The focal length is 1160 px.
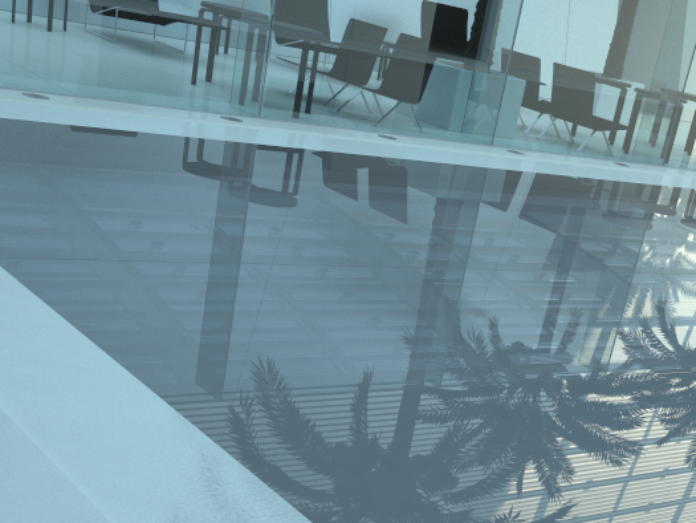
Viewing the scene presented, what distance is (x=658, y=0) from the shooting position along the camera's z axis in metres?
13.4

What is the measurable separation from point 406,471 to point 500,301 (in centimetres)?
264

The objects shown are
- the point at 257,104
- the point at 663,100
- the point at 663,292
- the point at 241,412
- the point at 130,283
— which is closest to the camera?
the point at 241,412

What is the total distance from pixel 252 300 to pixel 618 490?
6.94 feet

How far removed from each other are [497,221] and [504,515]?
207 inches

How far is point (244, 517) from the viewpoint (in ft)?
10.7

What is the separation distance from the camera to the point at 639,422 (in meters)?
4.74

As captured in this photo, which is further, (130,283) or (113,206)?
(113,206)

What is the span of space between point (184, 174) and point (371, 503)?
15.8 feet

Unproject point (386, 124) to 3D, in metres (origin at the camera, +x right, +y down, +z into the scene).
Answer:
(0.39, -1.30, 11.80)

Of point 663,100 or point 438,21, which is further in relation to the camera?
point 663,100

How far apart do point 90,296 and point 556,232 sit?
178 inches

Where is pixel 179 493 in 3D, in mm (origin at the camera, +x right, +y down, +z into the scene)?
(-486, 658, 3321)

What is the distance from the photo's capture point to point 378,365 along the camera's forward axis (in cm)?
485

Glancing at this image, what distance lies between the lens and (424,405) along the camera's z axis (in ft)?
14.7

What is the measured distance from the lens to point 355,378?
4.63 metres

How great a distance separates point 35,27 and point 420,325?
5.33 m

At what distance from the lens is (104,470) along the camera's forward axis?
3368 mm

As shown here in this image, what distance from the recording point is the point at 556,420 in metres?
4.58

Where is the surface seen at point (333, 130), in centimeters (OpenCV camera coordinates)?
(-12, -117, 1126)

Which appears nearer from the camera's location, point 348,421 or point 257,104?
point 348,421

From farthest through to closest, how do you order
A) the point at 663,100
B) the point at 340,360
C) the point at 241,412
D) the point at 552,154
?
the point at 663,100 > the point at 552,154 > the point at 340,360 > the point at 241,412

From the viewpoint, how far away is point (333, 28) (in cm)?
1117
